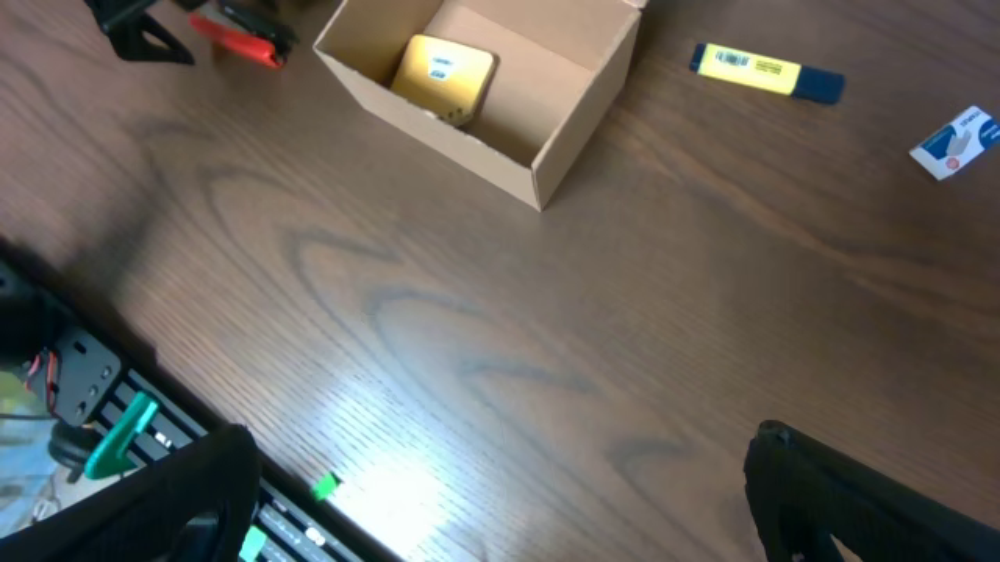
[request] If the image were flipped top to bottom before planning, on which side, right or left, would the highlighter near <766, 72> appear? Return JSON.
[reply] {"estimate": "right"}
[request] The highlighter near <766, 72> never gets reached by a sideways scan starting at the image centre if the scan goes which way, right or left? Return JSON.
[reply] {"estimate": "left"}
[request] In the camera image, which side of the barcode near <730, 60>, right or left, is the one nearer the gripper? Return JSON.
[reply] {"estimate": "left"}
